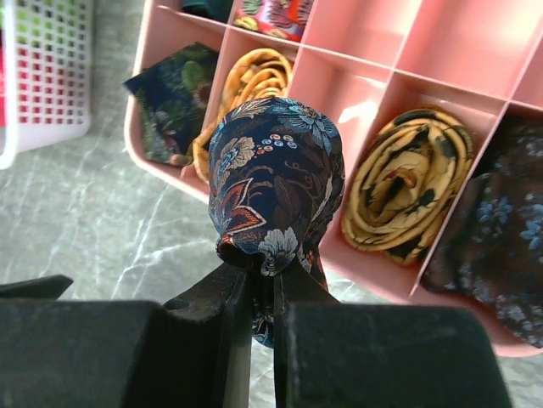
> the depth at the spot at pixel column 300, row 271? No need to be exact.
0.10 meters
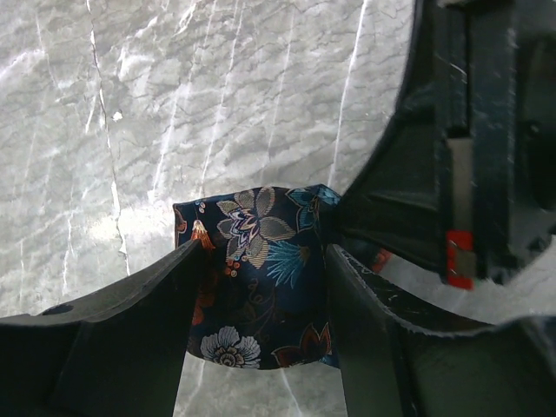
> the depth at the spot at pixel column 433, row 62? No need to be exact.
0.12 meters
